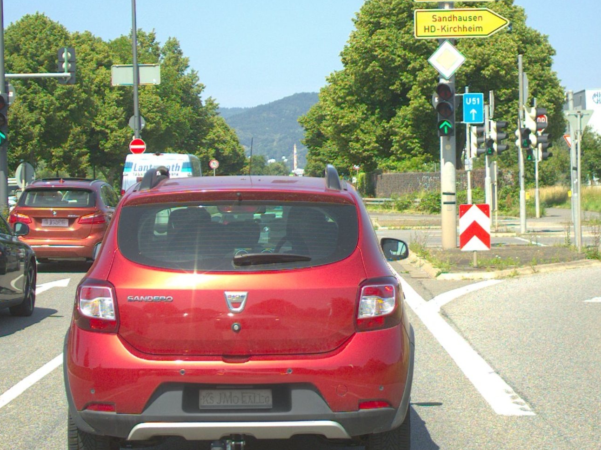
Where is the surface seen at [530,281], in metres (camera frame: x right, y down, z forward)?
(3.47, 0.84, 24.01)

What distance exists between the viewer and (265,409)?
23.9ft

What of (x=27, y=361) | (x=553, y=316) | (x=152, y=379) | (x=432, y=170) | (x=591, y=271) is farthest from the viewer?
(x=432, y=170)

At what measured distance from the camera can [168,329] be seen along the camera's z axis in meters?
7.33

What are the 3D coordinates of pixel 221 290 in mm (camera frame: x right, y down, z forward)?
(-362, 299, 7348)

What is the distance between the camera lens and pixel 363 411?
7272 mm

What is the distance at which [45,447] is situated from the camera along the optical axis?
924cm

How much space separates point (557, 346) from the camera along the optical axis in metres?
14.9

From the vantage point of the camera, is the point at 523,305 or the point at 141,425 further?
the point at 523,305

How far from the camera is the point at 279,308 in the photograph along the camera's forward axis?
7.30 metres

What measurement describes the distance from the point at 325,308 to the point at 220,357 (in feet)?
1.74

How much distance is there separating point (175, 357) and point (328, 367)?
2.31 feet

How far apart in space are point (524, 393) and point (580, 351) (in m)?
3.02

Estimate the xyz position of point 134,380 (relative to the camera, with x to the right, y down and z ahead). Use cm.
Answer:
(-76, 71, 730)

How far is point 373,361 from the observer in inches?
289

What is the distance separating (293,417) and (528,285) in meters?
16.4

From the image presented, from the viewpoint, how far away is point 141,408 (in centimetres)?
729

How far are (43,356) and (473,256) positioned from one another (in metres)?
17.4

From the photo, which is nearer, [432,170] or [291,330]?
[291,330]

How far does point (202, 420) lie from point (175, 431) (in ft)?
0.55

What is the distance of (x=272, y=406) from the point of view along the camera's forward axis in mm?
7313

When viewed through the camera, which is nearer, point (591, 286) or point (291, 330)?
point (291, 330)

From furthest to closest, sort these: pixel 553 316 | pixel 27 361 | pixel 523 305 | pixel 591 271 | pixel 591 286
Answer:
pixel 591 271 > pixel 591 286 > pixel 523 305 > pixel 553 316 > pixel 27 361
